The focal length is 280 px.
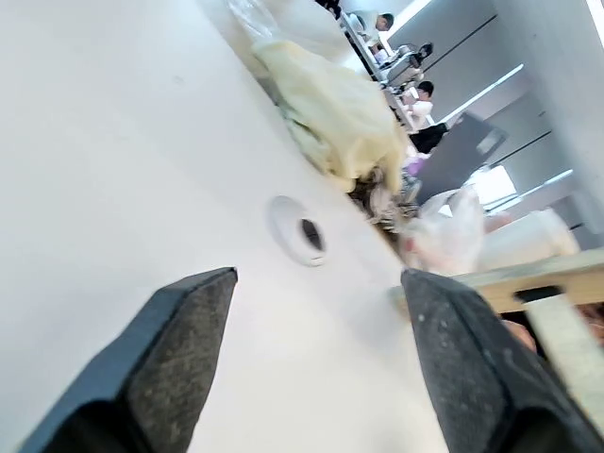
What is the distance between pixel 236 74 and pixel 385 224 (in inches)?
10.47

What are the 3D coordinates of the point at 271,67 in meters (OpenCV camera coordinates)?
(-0.041, -0.192, 0.304)

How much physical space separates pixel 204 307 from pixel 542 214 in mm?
610

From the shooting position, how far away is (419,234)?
42.0cm

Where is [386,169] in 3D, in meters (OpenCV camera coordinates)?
(0.102, -0.104, 0.379)

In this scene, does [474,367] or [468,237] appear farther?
[468,237]

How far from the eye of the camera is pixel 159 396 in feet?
0.188

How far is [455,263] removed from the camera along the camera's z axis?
427mm

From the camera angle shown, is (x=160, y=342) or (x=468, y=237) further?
(x=468, y=237)

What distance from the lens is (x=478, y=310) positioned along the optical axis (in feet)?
0.211

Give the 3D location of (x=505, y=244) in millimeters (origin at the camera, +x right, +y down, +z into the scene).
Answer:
(358, -6, 525)

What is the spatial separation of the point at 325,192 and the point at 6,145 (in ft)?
0.773

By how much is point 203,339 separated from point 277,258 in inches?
4.47

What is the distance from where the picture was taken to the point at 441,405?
0.072m

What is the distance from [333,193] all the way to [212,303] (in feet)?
0.831

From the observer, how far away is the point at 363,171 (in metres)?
0.355

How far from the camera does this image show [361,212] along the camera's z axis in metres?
0.361

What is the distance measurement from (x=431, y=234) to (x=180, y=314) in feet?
1.369

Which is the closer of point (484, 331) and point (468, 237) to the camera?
point (484, 331)

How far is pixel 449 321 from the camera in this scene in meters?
0.067

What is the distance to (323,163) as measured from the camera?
322mm
